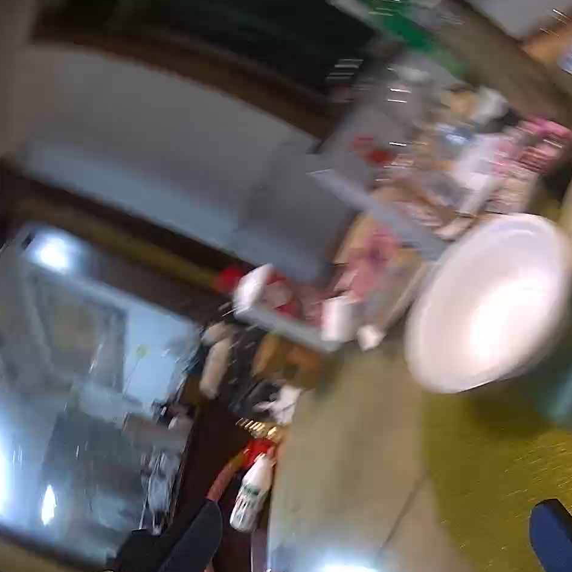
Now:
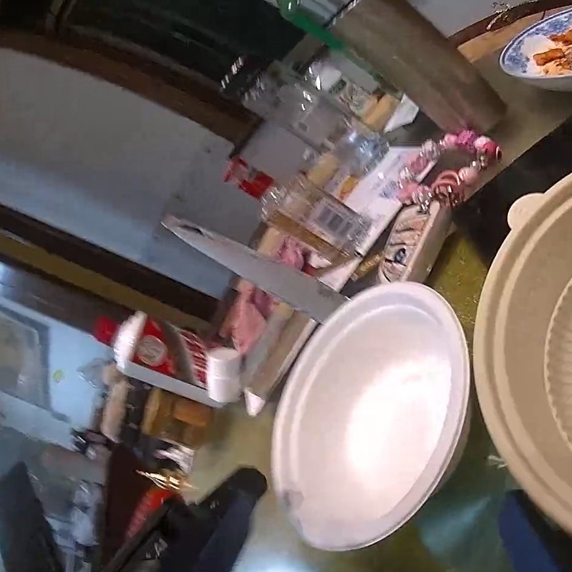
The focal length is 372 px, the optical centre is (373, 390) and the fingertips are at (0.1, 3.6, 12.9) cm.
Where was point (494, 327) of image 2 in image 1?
out of view
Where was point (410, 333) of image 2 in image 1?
[520, 252]
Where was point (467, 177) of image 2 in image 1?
[552, 155]
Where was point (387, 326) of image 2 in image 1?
[503, 249]
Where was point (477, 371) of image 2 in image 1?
out of view
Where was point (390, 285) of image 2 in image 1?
[506, 217]
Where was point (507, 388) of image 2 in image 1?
out of view
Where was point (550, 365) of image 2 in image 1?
out of view
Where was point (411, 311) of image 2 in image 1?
[523, 235]
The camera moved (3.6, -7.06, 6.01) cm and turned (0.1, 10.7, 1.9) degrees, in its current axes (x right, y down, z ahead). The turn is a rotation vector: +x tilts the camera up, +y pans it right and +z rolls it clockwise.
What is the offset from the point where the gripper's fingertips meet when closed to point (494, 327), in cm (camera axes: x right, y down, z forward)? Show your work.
Same point in image 1: out of view, so can't triangulate
Depth by eye ≈ 13.2 cm
Right of the camera ≈ 4.5 cm
Down from the camera ≈ -2.4 cm
From the fingertips = (right, down, depth) − fingertips = (4.5, -2.4, 13.2) − (0.1, 3.6, 12.9) = (4.4, -6.0, 0.3) cm
Would closing now pinch that exact spot? no
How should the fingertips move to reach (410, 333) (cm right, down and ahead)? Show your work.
Same point in image 1: (520, 252)
Lens distortion: too large to triangulate
Depth by eye ≈ 18.2 cm
Right of the camera = (x − centre x) × depth ÷ focal length = (410 − 373) × 18.2 ÷ 372 = 1.8 cm
Down from the camera = (y − centre y) × depth ÷ focal length = (333 − 390) × 18.2 ÷ 372 = -2.8 cm
From the fingertips = (right, down, depth) − fingertips = (1.8, -2.8, 18.2) − (0.1, 3.6, 12.9) = (1.7, -6.4, 5.3) cm
Would closing now pinch that exact spot? no
